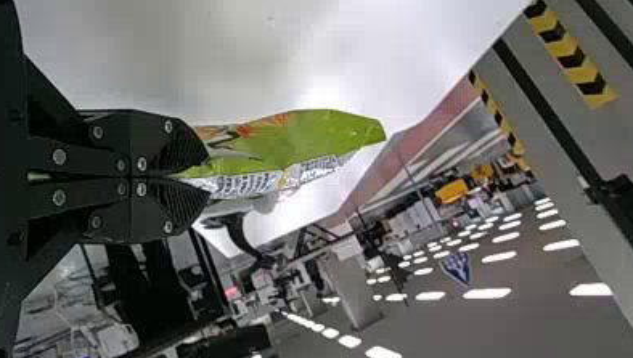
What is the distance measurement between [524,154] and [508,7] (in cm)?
232.7

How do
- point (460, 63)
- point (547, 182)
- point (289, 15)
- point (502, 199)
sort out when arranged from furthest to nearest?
1. point (502, 199)
2. point (547, 182)
3. point (460, 63)
4. point (289, 15)

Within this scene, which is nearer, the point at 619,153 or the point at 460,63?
the point at 460,63

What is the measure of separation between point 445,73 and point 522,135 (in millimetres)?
2207

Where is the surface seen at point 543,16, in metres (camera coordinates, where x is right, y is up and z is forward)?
(1.330, 0.951, 2.000)

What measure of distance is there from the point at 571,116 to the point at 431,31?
218.0 centimetres

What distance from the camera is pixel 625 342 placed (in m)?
3.197

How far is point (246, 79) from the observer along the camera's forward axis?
0.367 metres

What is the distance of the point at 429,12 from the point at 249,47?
0.688 ft

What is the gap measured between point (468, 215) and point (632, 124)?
370.43 inches

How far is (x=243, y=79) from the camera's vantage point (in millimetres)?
364

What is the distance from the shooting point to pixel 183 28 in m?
0.271

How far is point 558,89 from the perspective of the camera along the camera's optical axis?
2100 millimetres

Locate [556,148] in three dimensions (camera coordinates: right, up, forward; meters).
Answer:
(1.548, 0.197, 2.211)

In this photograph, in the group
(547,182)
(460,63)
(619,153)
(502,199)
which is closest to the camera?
(460,63)

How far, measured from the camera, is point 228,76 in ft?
1.142

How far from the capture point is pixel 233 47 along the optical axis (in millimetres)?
311

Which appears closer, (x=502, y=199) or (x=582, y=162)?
(x=582, y=162)

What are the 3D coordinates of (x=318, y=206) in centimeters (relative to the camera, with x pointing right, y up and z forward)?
(1.2, -12.9, 164.7)

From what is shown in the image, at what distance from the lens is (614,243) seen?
2080 millimetres

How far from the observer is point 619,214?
127.4cm

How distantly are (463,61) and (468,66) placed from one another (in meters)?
0.037

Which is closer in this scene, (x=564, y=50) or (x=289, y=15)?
(x=289, y=15)
